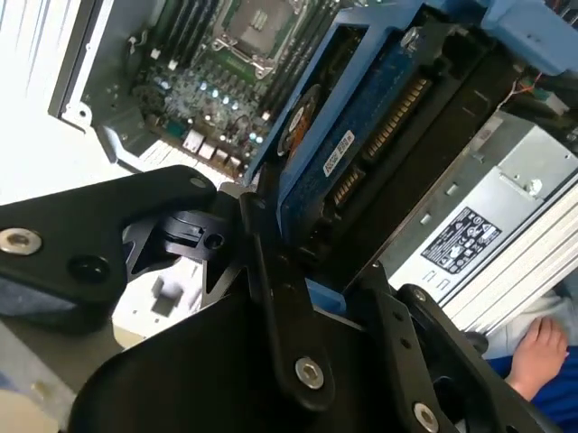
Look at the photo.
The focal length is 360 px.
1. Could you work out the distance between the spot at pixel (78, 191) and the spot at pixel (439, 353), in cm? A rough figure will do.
~10 cm
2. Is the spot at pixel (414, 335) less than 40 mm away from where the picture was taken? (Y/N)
N
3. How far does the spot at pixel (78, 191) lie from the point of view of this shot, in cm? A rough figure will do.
~8 cm
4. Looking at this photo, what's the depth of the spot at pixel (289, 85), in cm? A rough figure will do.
~41 cm
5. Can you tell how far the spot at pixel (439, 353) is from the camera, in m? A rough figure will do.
~0.10 m
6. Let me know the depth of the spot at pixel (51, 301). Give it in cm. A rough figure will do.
~6 cm
